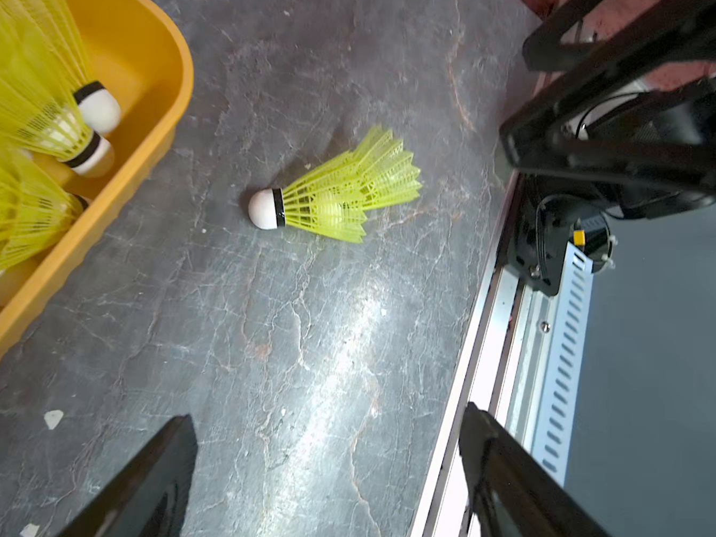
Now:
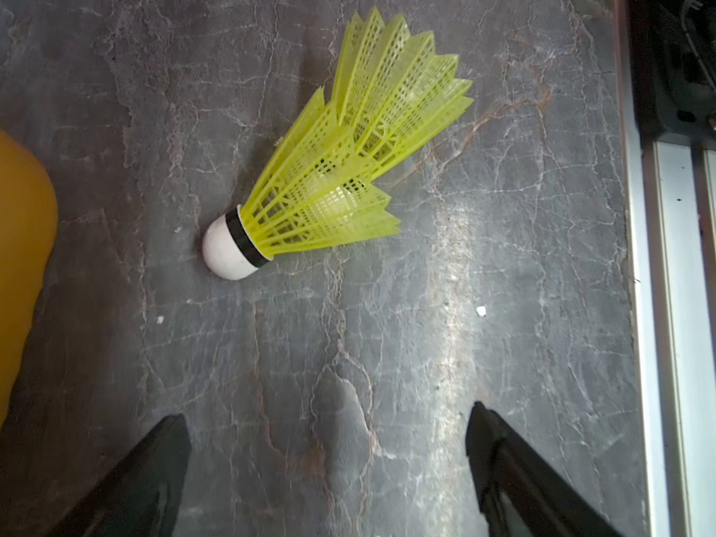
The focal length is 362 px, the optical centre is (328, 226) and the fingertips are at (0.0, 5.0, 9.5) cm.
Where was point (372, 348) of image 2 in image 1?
[318, 304]
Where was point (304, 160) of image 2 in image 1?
[331, 182]
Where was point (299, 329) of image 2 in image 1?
[281, 274]
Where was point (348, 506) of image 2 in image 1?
[273, 384]
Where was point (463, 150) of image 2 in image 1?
[404, 221]
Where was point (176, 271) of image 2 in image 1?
[223, 208]
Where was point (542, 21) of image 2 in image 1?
[469, 175]
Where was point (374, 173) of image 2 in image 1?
[358, 207]
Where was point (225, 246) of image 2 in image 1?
[268, 205]
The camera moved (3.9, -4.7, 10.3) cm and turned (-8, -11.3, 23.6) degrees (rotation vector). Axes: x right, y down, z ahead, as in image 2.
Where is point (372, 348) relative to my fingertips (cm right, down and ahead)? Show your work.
Match in image 1: (318, 304)
Lens distortion: small
Corrected for the turn = (318, 304) rotated by (8, 11.3, -23.6) degrees = (410, 238)
Parallax in y = 238 − 348 = -110 px
Pixels from centre = 238 − 226 = 12 px
Depth = (focal length × move down − pixels from centre × move ahead) ÷ parallax = (362 × (-4.7) − 12 × 10.3) ÷ (-110) = (-1701.4 − 123.6) ÷ (-110) = -1825 ÷ (-110) = 16.6 cm
Right of the camera ≈ 2.0 cm
Down from the camera ≈ 5.2 cm
From the fingertips = (right, down, depth) − fingertips = (2.0, 5.2, 16.6) − (0.0, 5.0, 9.5) = (2.0, 0.2, 7.1) cm
If I closed now, would that point be between the fingertips? no
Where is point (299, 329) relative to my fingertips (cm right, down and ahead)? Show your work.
Match in image 1: (281, 274)
Lens distortion: small
Corrected for the turn = (281, 274) rotated by (8, 11.3, -23.6) degrees = (364, 224)
Parallax in y = 224 − 329 = -105 px
Pixels from centre = 224 − 226 = -2 px
Depth = (focal length × move down − pixels from centre × move ahead) ÷ parallax = (362 × (-4.7) − (-2) × 10.3) ÷ (-105) = (-1701.4 − (-20.6)) ÷ (-105) = -1680.8 ÷ (-105) = 16.0 cm
Right of the camera ≈ -1.3 cm
Down from the camera ≈ 4.3 cm
From the fingertips = (right, down, depth) − fingertips = (-1.3, 4.3, 16.0) − (0.0, 5.0, 9.5) = (-1.3, -0.7, 6.5) cm
If I closed now, would that point be between the fingertips? no
